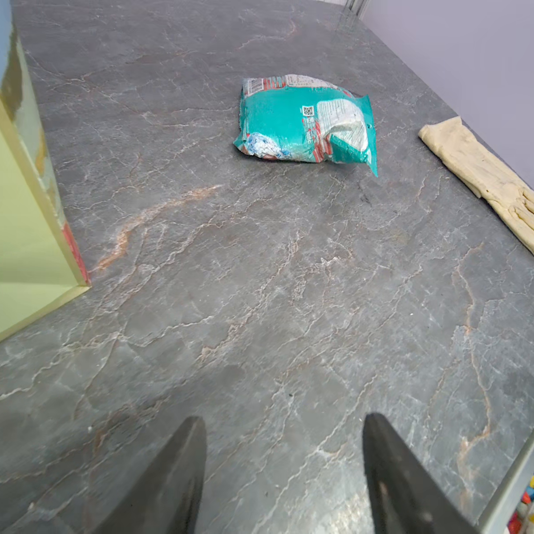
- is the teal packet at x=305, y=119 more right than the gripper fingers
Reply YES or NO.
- YES.
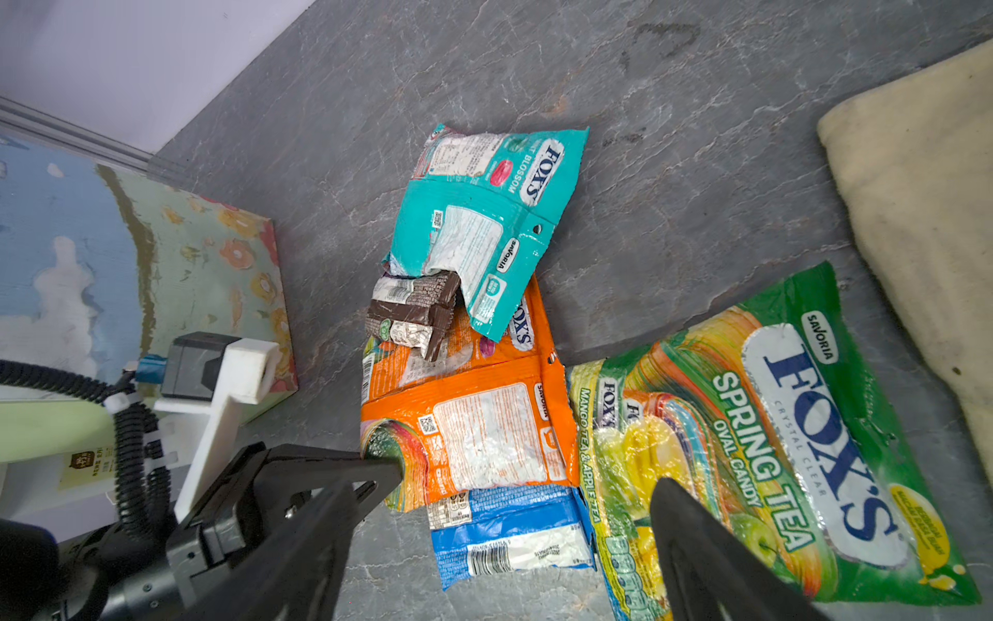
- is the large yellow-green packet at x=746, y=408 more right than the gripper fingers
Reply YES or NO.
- YES.
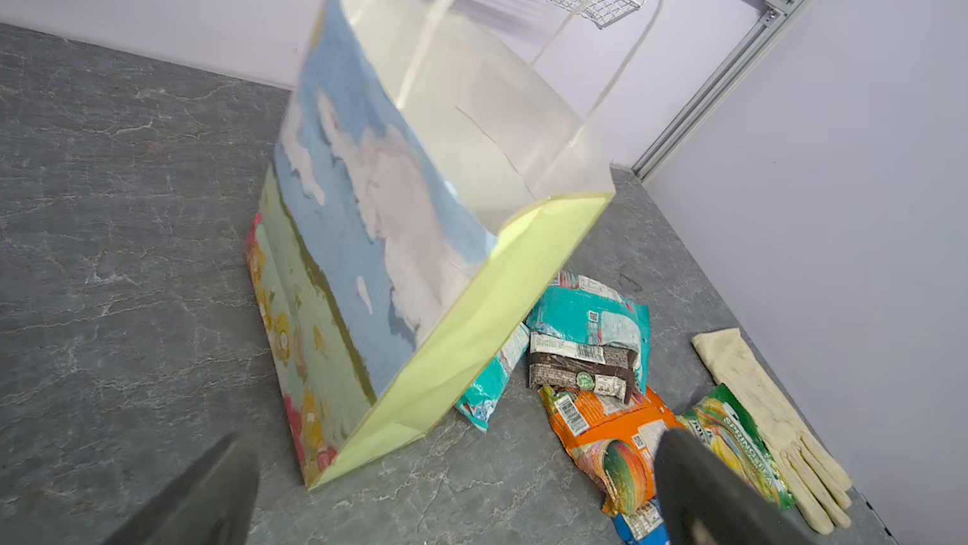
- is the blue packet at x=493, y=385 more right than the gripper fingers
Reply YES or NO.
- YES.
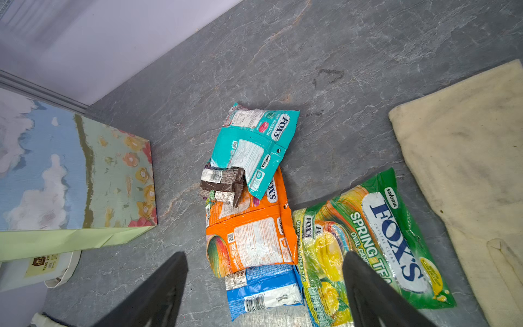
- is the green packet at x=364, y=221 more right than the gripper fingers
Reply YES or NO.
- YES.
